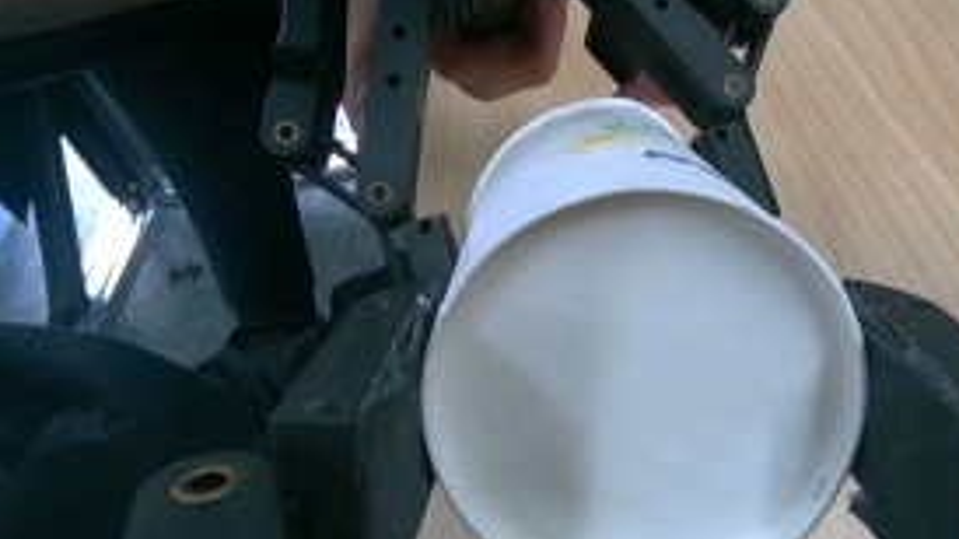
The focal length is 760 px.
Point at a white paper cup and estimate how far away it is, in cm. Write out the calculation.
Location: (645, 383)
Opposite edges: (481, 538), (765, 214)
Size in pixels = sqrt((765 - 481)^2 + (538 - 214)^2) = 431 px
True size: about 4.8 cm
Distance from the camera = focal length * true size / size in pixels = 760 * 4.8 / 431 = 8.5 cm
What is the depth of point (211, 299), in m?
1.225
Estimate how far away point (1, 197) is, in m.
1.300
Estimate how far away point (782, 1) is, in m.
0.168
